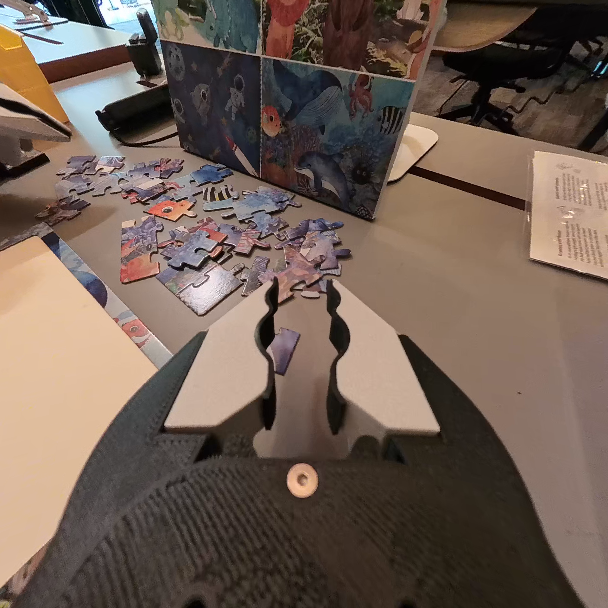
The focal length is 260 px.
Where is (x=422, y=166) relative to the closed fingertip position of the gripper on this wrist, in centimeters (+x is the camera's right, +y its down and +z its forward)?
(15.1, -16.2, 17.4)

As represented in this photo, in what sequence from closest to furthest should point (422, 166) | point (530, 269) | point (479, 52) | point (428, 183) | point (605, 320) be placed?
point (605, 320) → point (530, 269) → point (428, 183) → point (422, 166) → point (479, 52)

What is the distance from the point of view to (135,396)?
71 mm

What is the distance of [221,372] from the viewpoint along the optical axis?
0.254 ft

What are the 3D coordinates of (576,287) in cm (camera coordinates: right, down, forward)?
(22.5, -1.4, 21.1)

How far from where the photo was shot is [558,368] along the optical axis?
0.173 m

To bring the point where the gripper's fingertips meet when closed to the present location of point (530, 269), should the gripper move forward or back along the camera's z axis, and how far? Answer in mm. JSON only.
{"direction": "forward", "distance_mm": 71}

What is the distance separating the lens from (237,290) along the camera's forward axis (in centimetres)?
22.1

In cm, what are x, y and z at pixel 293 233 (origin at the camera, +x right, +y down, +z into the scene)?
(-1.0, -7.1, 25.6)

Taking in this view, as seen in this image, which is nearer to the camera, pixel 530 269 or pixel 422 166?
pixel 530 269

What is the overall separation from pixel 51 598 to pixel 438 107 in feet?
9.620

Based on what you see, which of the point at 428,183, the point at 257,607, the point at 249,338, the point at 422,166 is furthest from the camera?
the point at 422,166

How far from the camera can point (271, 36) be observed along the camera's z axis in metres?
0.227

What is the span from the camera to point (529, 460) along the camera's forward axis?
0.474 feet

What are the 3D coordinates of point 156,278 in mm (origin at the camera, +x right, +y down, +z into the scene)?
(-133, -23, 230)

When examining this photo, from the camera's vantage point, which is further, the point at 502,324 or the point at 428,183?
the point at 428,183

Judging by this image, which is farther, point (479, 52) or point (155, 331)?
point (479, 52)

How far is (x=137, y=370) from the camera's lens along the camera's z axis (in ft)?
0.593

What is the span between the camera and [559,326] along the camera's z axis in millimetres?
191

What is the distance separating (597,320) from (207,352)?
0.276 m

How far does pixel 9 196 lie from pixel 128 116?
193 mm

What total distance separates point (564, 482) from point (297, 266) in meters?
0.216

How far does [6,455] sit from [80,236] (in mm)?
204

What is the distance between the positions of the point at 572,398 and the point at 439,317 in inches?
3.53

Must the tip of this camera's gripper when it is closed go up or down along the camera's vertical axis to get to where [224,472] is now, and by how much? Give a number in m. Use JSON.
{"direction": "down", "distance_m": 0.048}

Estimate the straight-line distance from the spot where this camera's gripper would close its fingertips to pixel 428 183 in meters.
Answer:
0.247

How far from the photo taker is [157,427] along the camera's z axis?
0.206 feet
